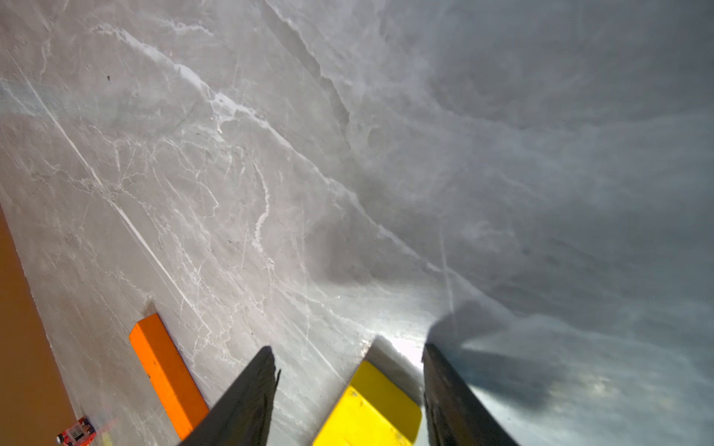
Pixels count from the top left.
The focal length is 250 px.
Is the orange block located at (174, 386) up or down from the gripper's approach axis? down
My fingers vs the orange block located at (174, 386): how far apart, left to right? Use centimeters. 12.9 to the left
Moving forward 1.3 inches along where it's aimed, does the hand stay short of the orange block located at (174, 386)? Yes
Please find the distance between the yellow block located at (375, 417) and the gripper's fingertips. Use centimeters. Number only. 2.2
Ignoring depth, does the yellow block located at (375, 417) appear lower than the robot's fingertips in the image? Yes
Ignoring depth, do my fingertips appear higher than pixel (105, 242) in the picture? No
